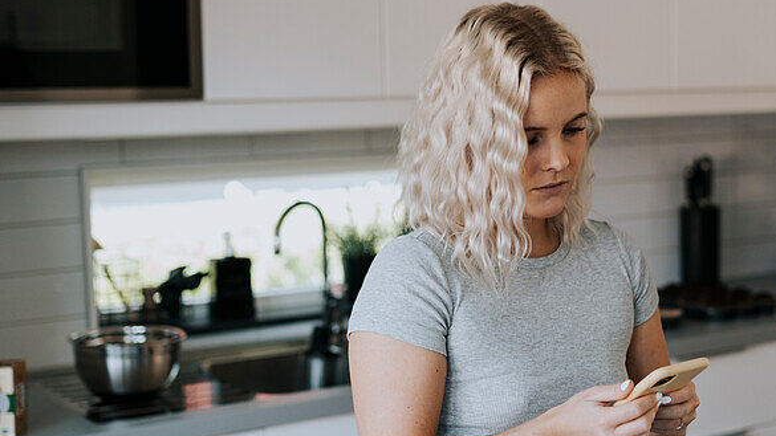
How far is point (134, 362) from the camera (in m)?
2.426
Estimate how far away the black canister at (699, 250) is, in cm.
373.2
